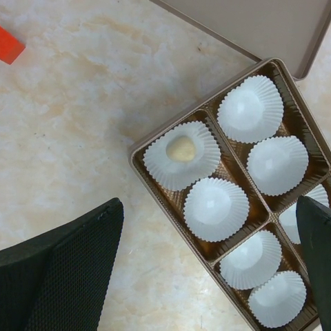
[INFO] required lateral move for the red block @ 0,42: Left
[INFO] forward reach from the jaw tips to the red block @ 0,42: 7 in
